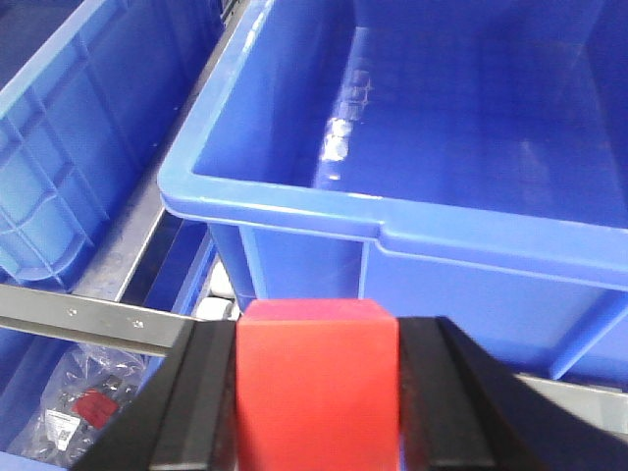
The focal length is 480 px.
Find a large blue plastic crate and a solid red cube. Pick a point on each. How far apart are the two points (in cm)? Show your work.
Large blue plastic crate: pixel (422, 118), depth ≈ 52.9 cm
Solid red cube: pixel (316, 363), depth ≈ 9.6 cm
Gap in the image plane ≈ 18.3 cm
Depth gap = 52.9 - 9.6 = 43.3 cm
Distance = √(gap in the image plane² + depth gap²) = √(18.3² + 43.3²) = 47.0 cm
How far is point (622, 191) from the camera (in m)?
0.453
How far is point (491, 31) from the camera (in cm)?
61.9
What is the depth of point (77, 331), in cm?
43.1
